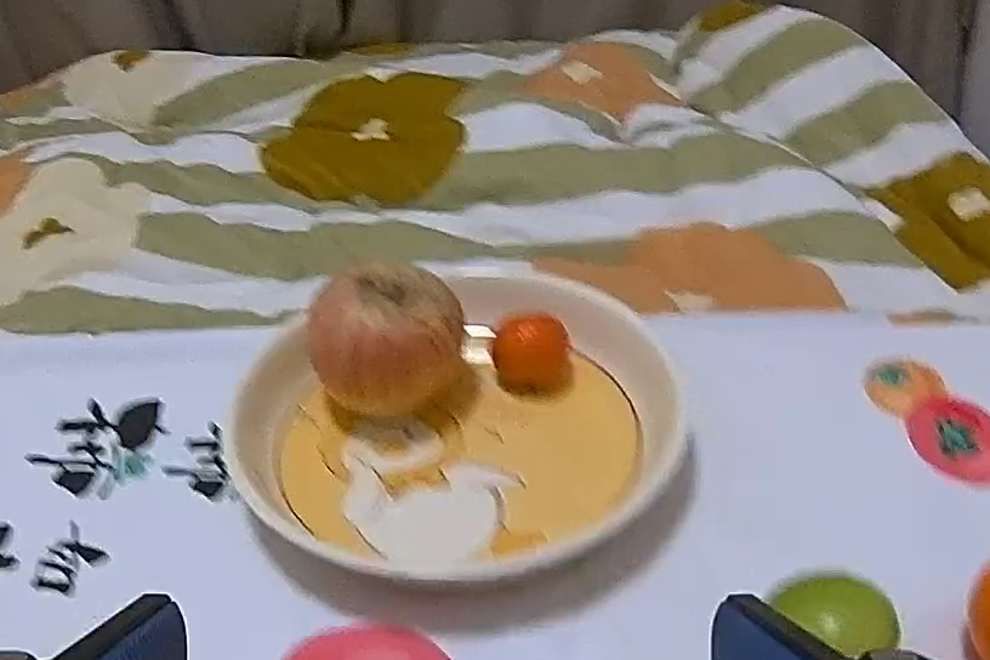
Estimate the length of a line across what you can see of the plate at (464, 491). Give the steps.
True size ≈ 19.1 cm
Opposite edges: (242, 499), (675, 368)
Size in the image = √((675 - 242)² + (499 - 368)²) = 452 px
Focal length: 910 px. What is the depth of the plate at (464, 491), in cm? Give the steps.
Distance = focal length × true size / size in the image = 910 × 19.1 / 452 = 38.5 cm
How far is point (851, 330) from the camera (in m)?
0.454
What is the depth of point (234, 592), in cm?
34.8
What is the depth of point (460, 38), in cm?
136.6
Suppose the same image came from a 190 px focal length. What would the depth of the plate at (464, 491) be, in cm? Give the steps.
Distance = focal length × true size / size in the image = 190 × 19.1 / 452 = 8.0 cm
